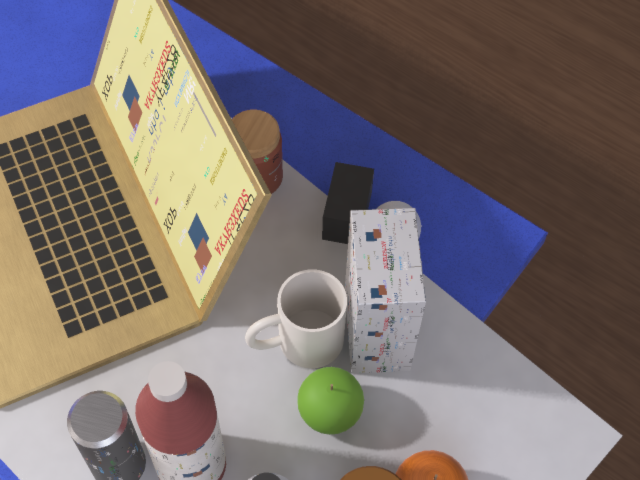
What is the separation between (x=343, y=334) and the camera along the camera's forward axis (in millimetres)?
1083

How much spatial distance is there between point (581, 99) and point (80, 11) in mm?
1302

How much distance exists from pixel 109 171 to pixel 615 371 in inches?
45.92

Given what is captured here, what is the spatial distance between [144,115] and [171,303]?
0.206m

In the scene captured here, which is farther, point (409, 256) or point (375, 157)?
point (375, 157)

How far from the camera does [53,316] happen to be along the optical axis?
111.1cm

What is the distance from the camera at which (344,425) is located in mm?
1029

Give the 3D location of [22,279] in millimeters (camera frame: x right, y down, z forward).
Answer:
(-317, 42, 1132)

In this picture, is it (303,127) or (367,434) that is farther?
(303,127)

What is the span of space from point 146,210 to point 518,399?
450 mm

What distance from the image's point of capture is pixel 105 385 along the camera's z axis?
1.087 m

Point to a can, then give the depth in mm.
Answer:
(106, 437), 921 mm

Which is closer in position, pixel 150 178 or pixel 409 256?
pixel 409 256

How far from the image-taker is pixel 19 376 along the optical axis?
1.078 metres

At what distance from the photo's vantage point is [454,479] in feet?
3.212

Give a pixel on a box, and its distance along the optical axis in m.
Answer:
(383, 289), 0.964 m

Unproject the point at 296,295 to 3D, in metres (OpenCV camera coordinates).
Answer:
(-0.024, 0.057, 1.088)

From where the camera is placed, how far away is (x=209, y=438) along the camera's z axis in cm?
92.5

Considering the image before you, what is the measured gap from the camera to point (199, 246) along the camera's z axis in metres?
1.085
